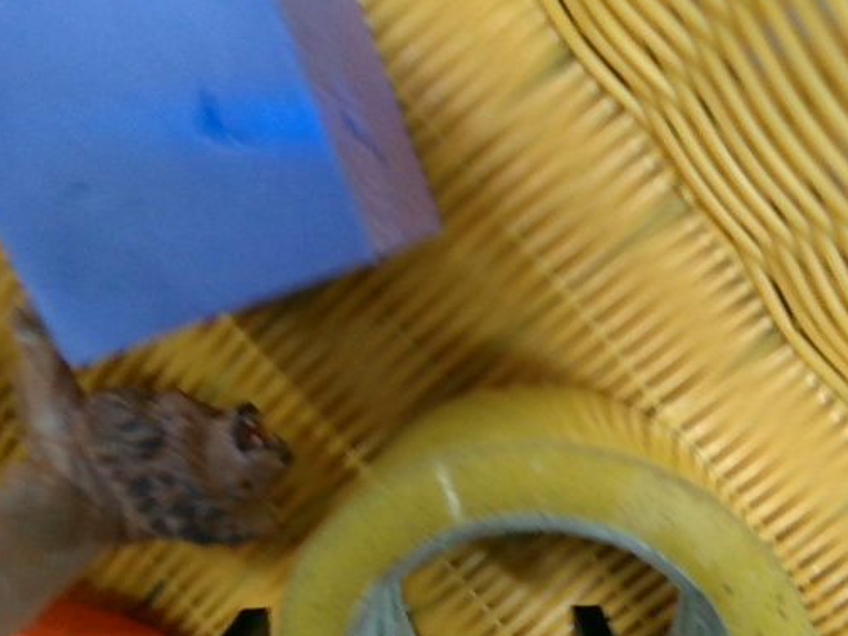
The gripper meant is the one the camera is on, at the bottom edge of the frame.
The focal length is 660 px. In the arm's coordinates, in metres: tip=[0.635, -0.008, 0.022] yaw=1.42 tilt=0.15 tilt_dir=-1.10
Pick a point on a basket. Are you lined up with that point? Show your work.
Basket: pixel (719, 194)
Going straight down, the gripper lands at: (434, 590)
Error right in the picture ≈ 0.067 m
Error up in the picture ≈ 0.104 m
Picture right, in the arm's axes = (cos(yaw), sin(yaw)) = (cos(1.42), sin(1.42)) = (0.150, 0.989)
Picture up, in the arm's axes = (-sin(yaw), cos(yaw)) = (-0.989, 0.150)
Move = error right · picture right + error up · picture up = 0.067 · (0.150, 0.989) + 0.104 · (-0.989, 0.150) = (-0.093, 0.082) m
New position = tip + move = (0.635, -0.008) + (-0.093, 0.082) = (0.542, 0.074) m
Distance to move = √((-0.093)² + 0.082²) = 0.124 m
Lined up (within 0.02 m)? 0.124 ≥ 0.02, so no
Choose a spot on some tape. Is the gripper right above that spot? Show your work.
Tape: pixel (535, 459)
Going straight down, the gripper lands at: (434, 590)
Error right in the picture ≈ 0.027 m
Error up in the picture ≈ 0.055 m
Picture right, in the arm's axes = (cos(yaw), sin(yaw)) = (cos(1.42), sin(1.42)) = (0.150, 0.989)
Picture up, in the arm's axes = (-sin(yaw), cos(yaw)) = (-0.989, 0.150)
Move = error right · picture right + error up · picture up = 0.027 · (0.150, 0.989) + 0.055 · (-0.989, 0.150) = (-0.050, 0.035) m
New position = tip + move = (0.635, -0.008) + (-0.050, 0.035) = (0.585, 0.027) m
Distance to move = √((-0.050)² + 0.035²) = 0.061 m
Lined up (within 0.02 m)? 0.061 ≥ 0.02, so no
